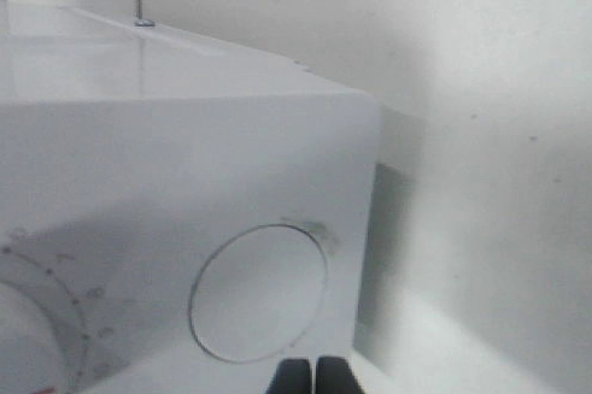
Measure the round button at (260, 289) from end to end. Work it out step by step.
Actual size: about 3.5 cm
Endpoints: (224, 362), (293, 225)
Size in pixels = sqrt((293 - 224)^2 + (362 - 225)^2) = 153 px
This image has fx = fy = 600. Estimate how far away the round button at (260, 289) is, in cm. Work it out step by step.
Depth = focal length * actual size / size in pixels = 600 * 3.5 / 153 = 13.7 cm
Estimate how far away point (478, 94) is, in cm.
13.2
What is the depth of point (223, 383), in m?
0.140
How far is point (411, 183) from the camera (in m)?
0.155
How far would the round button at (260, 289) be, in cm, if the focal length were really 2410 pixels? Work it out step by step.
Depth = focal length * actual size / size in pixels = 2410 * 3.5 / 153 = 55.1 cm
